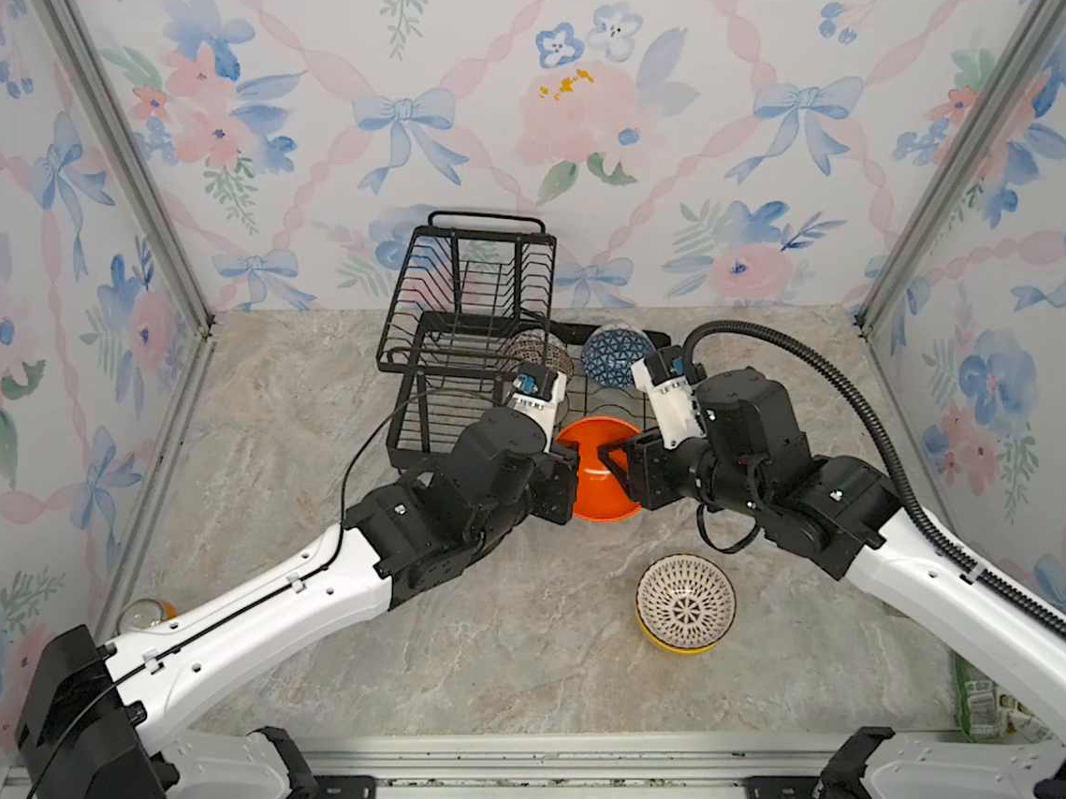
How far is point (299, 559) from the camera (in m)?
0.50
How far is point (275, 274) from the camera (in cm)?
119.8
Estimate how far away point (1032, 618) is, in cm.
44.7
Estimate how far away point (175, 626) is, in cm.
44.7
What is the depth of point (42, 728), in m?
0.43
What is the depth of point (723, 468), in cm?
60.2
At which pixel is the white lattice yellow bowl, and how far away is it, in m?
(684, 602), 0.868 m
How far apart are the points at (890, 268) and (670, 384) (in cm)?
75.2
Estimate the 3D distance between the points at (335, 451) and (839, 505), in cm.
74.0
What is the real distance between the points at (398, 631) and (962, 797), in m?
0.59
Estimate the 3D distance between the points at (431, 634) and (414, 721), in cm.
10.3
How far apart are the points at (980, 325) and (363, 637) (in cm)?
96.0
